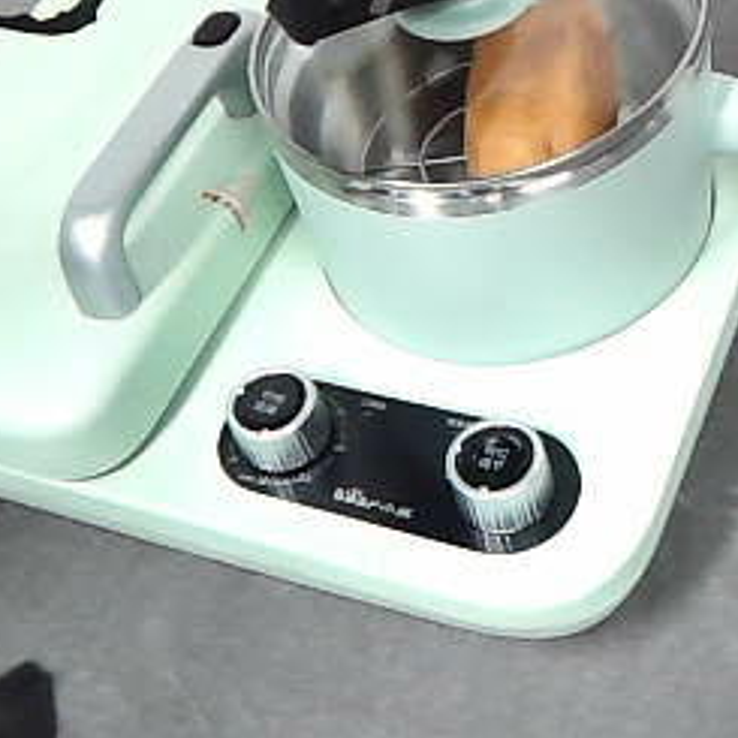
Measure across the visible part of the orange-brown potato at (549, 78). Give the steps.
Real size ~ 5.1 cm
Edges: (468, 99), (614, 63)
Size in pixels = sqrt((614 - 468)**2 + (99 - 63)**2) = 150 px
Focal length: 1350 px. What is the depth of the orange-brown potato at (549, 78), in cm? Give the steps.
Depth = focal length * real size / size in pixels = 1350 * 5.1 / 150 = 45.9 cm
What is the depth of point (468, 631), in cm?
48.4
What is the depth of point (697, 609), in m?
0.472
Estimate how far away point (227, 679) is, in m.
0.493
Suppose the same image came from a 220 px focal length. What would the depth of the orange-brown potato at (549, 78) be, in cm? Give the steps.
Depth = focal length * real size / size in pixels = 220 * 5.1 / 150 = 7.5 cm
